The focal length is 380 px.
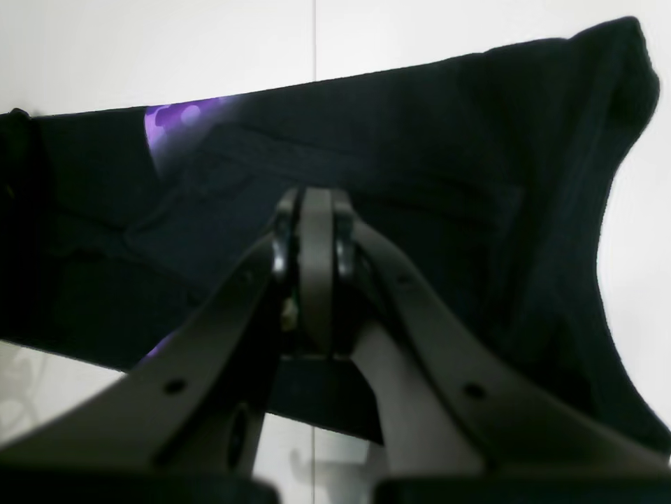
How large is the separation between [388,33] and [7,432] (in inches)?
16.42

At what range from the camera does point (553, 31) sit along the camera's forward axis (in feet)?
0.580

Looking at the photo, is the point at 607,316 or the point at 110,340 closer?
the point at 607,316

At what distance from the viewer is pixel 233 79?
239 millimetres

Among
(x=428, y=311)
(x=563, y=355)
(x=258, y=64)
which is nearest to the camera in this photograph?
(x=428, y=311)

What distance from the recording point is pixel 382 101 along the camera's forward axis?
0.645ft

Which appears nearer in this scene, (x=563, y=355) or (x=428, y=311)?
(x=428, y=311)

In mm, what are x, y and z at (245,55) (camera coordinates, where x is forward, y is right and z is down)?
(236, -56, -122)

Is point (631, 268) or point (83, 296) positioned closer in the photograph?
point (631, 268)

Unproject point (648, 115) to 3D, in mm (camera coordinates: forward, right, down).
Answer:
(162, 130, -56)

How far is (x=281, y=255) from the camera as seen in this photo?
0.092 m

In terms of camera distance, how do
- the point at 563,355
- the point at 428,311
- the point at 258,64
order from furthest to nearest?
the point at 258,64
the point at 563,355
the point at 428,311

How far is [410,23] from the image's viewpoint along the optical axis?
0.659 feet

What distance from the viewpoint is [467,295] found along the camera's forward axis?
6.64 inches

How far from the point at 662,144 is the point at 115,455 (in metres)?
0.211

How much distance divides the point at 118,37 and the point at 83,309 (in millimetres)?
201

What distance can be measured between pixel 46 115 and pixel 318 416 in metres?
0.317

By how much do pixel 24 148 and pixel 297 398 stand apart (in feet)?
0.932

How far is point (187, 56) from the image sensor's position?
0.253 m

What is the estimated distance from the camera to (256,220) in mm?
213

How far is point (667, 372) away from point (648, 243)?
0.053 metres

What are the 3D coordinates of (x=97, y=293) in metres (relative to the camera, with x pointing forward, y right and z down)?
(0.256, -0.163, 0.028)

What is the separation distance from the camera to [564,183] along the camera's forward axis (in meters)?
0.156
